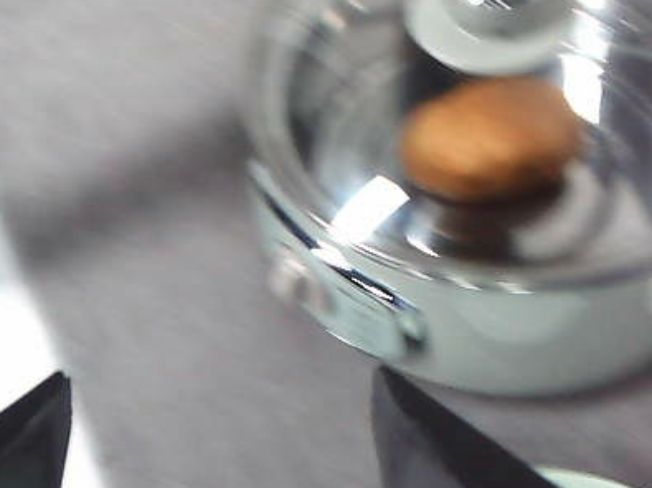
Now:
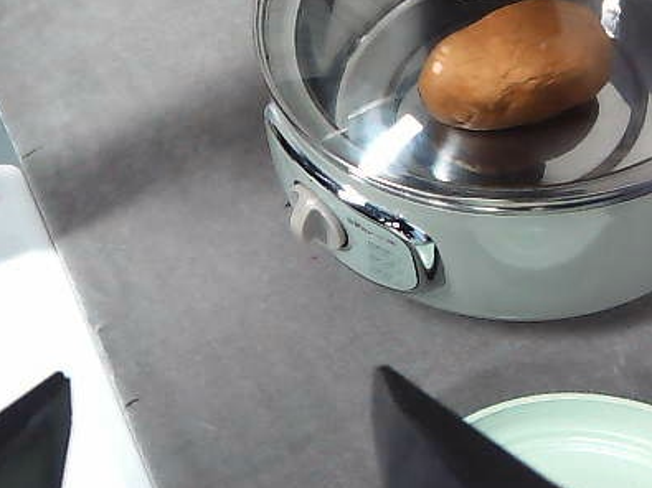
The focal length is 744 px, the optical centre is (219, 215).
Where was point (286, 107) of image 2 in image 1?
[274, 167]
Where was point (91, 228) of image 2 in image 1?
[66, 274]
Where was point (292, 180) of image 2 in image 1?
[275, 239]
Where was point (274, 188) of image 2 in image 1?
[250, 243]
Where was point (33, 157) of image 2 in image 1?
[9, 198]
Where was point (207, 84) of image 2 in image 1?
[186, 135]
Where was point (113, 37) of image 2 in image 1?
[91, 81]
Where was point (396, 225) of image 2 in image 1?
[381, 293]
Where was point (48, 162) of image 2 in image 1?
[23, 204]
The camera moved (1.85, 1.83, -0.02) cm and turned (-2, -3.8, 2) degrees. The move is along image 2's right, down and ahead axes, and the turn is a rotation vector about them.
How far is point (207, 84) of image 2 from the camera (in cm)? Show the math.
Match in image 1: (186, 135)
Lens distortion: small
Without the rotation = (186, 135) rotated by (2, 3.8, -2) degrees = (232, 109)
Parallax in x = 232 - 207 = 25 px
Pixels from centre = 232 - 219 = 13 px
Depth = (focal length · move right - pixels from centre · move ahead) / parallax = (744 · 1.85 - 13 · (-0.02)) / 25 = (1376.4 - (-0.26)) / 25 = 1376.66 / 25 = 55.1 cm
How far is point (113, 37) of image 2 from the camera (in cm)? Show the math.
Match in image 1: (91, 81)
Lens distortion: small
Without the rotation = (91, 81) rotated by (2, 3.8, -2) degrees = (136, 59)
Parallax in x = 136 - 113 = 23 px
Pixels from centre = 136 - 219 = -83 px
Depth = (focal length · move right - pixels from centre · move ahead) / parallax = (744 · 1.85 - (-83) · (-0.02)) / 23 = (1376.4 - 1.66) / 23 = 1374.74 / 23 = 59.8 cm
